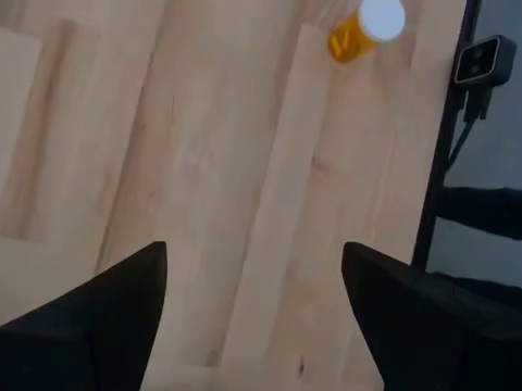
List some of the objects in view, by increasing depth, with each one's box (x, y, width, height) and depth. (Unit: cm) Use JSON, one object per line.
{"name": "orange pill bottle", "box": [327, 0, 79, 63], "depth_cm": 31.3}
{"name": "black plastic object", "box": [453, 35, 64, 52], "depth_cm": 36.6}

